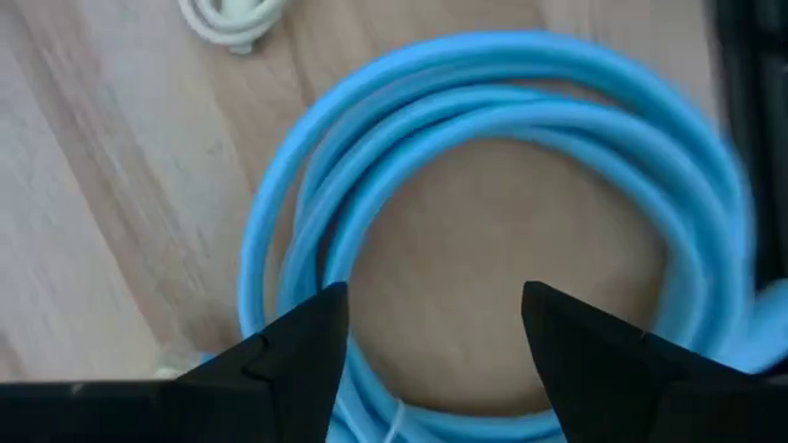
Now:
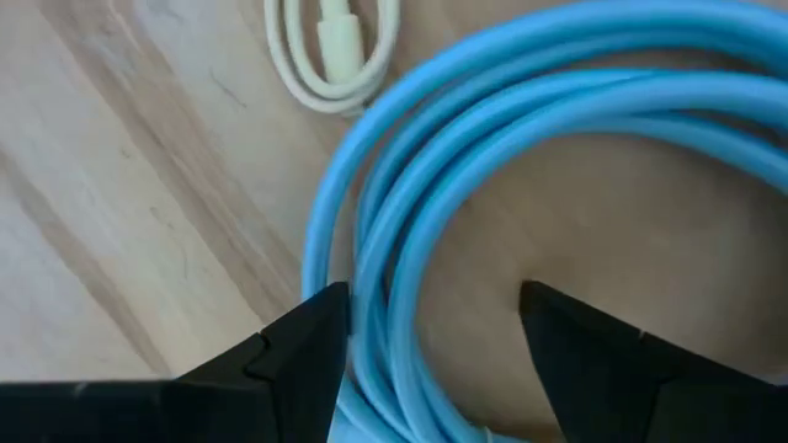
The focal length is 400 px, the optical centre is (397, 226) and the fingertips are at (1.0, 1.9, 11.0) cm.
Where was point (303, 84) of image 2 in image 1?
[200, 15]
